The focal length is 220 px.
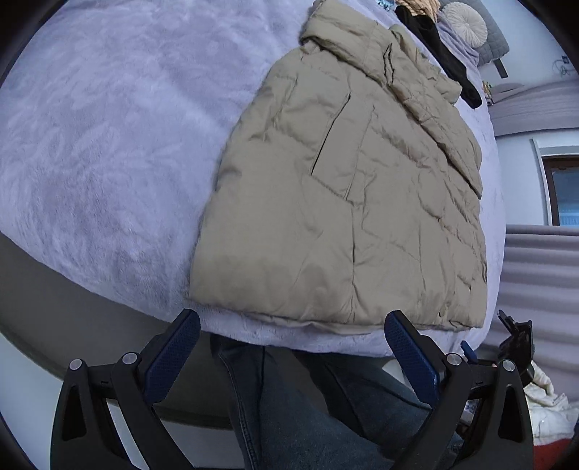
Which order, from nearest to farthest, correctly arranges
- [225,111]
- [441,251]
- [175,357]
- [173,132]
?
1. [175,357]
2. [173,132]
3. [225,111]
4. [441,251]

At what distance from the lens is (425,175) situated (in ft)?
0.794

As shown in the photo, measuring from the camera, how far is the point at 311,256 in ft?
0.451

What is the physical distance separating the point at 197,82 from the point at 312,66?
125 mm

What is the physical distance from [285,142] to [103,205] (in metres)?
0.130

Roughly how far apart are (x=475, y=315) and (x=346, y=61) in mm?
490

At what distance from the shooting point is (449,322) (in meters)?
0.257

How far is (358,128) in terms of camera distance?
19.2cm

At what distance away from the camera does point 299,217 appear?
141 millimetres

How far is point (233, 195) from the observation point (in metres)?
0.122

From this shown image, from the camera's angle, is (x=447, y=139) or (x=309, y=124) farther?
(x=447, y=139)

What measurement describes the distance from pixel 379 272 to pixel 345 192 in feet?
0.227

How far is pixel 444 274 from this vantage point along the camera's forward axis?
0.228m

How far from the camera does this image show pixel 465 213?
1.062ft

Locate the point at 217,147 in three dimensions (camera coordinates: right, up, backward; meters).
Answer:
(-0.053, 0.072, -0.143)

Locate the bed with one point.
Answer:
(101,152)

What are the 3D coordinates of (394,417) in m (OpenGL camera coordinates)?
(0.141, -0.234, -0.216)

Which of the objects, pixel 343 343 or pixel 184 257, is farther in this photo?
pixel 343 343
